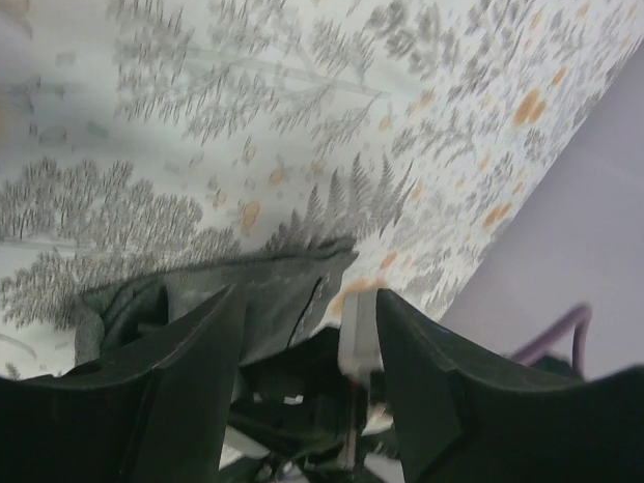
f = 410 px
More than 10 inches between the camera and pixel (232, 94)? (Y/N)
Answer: N
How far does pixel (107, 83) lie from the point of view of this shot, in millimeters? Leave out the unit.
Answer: 143
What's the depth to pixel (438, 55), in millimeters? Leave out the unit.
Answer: 267
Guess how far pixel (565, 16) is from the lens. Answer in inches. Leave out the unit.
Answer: 14.1
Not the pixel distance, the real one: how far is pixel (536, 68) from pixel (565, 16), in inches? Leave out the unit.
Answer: 1.8
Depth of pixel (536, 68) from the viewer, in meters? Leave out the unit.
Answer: 0.380
